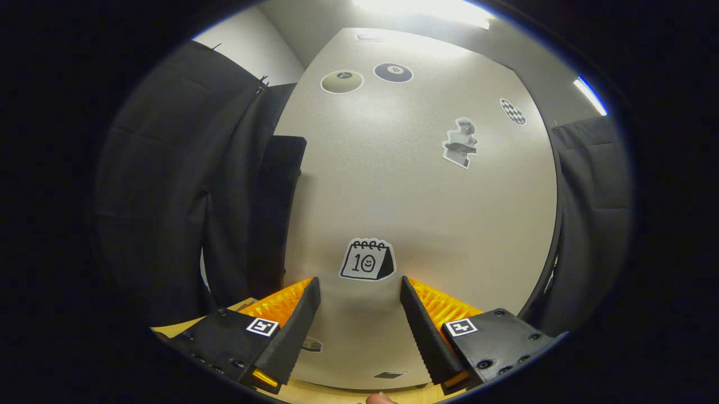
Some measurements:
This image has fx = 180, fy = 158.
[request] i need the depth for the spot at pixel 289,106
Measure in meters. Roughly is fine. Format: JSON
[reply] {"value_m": 0.17}
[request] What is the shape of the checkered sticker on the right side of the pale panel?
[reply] It is oval.
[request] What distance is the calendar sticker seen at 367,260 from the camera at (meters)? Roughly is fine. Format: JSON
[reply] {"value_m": 0.15}
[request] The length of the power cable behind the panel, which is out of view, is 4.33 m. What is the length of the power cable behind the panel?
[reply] 4.33 m
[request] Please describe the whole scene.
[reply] A gripper with two black and orange jaws faces a large, pale, smooth surface bearing several scattered stickers. Dark fabric hangs on both sides, and bright lights are visible overhead. The view is circular and surrounded by black, as is typical of a fisheye lens.
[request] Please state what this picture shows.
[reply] The picture shows a fisheye view of a two-jawed gripper in front of a large pale panel decorated with several stickers.
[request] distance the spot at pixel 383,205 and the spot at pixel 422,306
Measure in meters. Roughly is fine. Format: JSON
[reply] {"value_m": 0.09}
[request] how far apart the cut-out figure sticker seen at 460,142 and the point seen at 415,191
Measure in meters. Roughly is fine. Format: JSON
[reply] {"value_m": 0.08}
